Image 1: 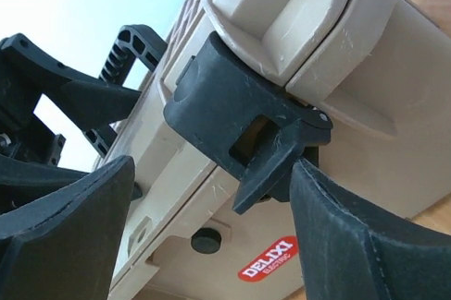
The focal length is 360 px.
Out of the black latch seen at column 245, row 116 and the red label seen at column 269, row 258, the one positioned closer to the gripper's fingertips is the black latch.
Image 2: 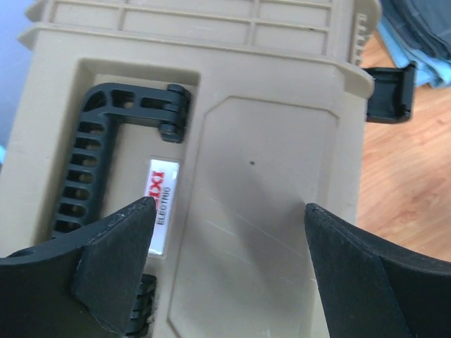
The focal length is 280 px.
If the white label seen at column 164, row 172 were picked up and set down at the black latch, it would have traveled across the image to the right.
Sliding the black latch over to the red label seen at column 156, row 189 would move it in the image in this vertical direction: down.
